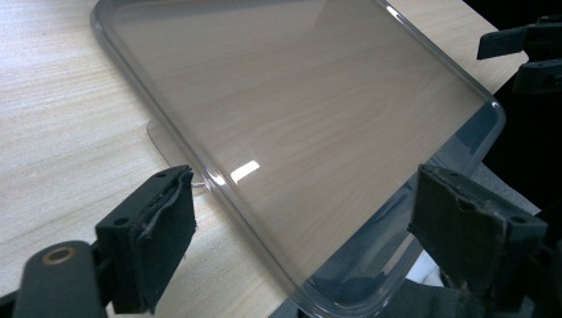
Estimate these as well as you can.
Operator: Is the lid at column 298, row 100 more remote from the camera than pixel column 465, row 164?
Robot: No.
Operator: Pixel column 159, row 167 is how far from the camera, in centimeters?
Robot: Close to 14.0 centimeters.
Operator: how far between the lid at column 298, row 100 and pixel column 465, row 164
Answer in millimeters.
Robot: Roughly 154 millimeters in a straight line.
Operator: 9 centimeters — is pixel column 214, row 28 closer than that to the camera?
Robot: No.
